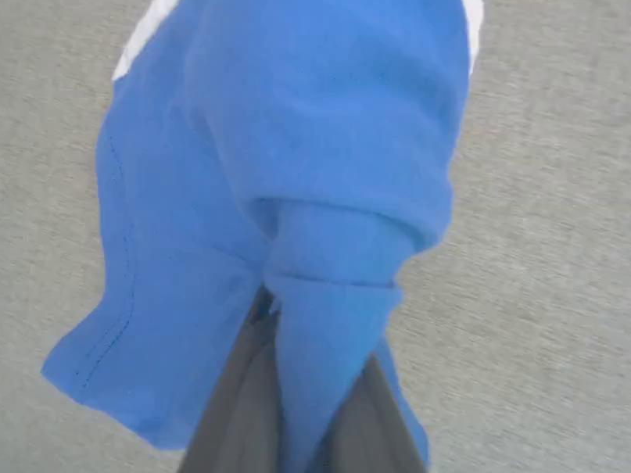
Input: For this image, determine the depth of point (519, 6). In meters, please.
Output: 0.169 meters.
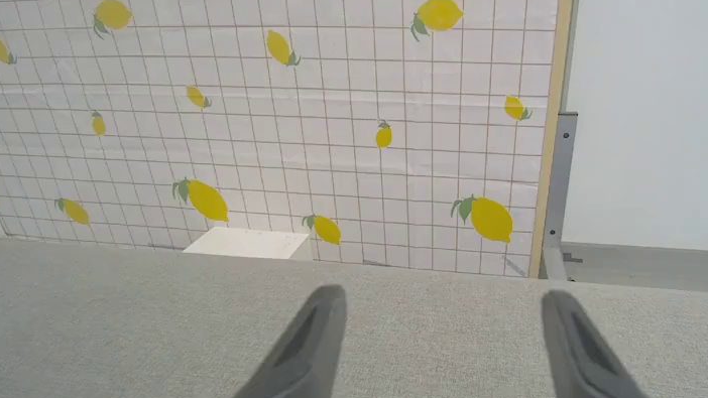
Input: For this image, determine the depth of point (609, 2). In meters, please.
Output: 0.860 meters.
